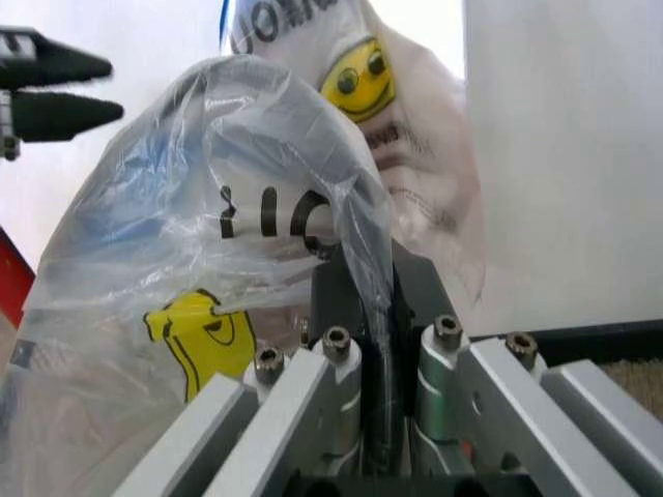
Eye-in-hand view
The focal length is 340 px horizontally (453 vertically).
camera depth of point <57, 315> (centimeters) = 17
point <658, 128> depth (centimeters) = 33
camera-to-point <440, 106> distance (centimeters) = 28
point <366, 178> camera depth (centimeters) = 11
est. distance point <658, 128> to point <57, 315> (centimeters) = 50
